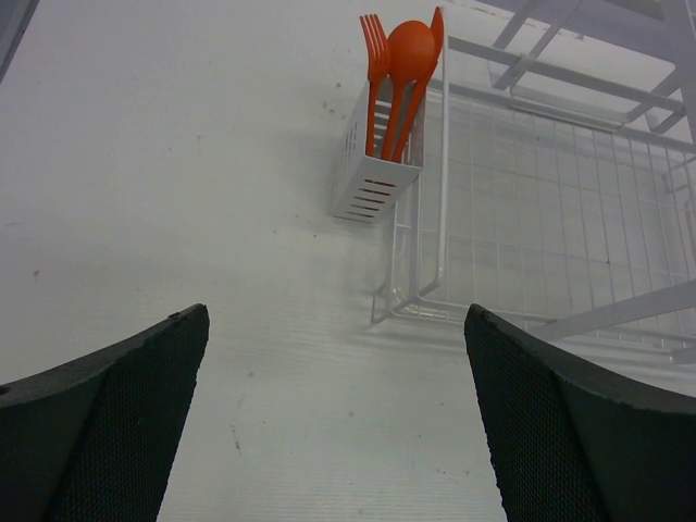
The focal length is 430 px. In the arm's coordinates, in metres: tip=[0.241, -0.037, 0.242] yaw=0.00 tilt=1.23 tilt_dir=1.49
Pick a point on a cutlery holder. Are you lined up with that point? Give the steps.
Cutlery holder: pixel (368, 184)
Where the gripper would land if lowered vertically: (277, 392)
Offset right in the image: about 0.057 m
Offset up in the image: about 0.160 m
Image right, in the arm's axes = (cos(yaw), sin(yaw)) = (cos(0.00), sin(0.00)) = (1.000, 0.000)
Image up, in the arm's axes = (-sin(yaw), cos(yaw)) = (0.000, 1.000)
Move = offset right * image right + offset up * image up = 0.057 * (1.000, 0.000) + 0.160 * (0.000, 1.000) = (0.057, 0.160) m
Goal = tip + move = (0.241, -0.037) + (0.057, 0.160) = (0.298, 0.123) m
Length of the move = sqrt(0.057^2 + 0.160^2) = 0.170 m
Lined up (within 0.02 m)? 0.170 >= 0.02, so no
